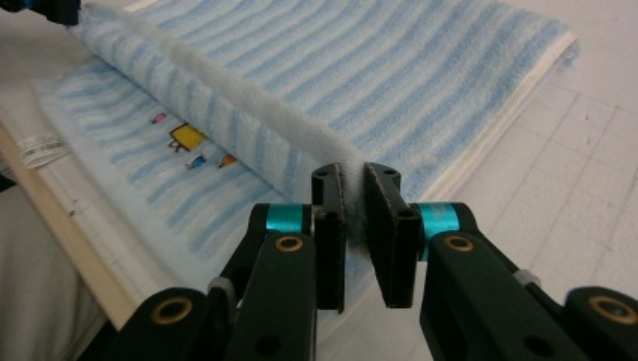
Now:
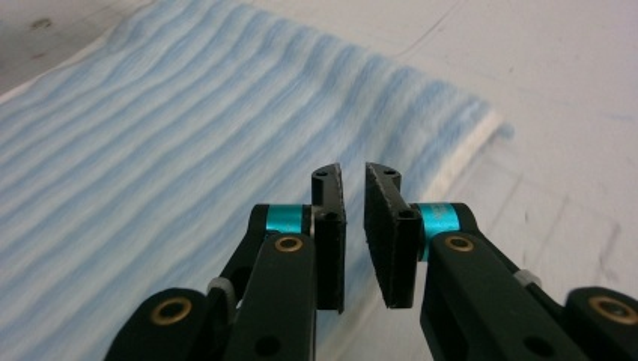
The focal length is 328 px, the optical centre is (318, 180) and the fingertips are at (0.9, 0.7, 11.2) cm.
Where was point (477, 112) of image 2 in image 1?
[547, 39]
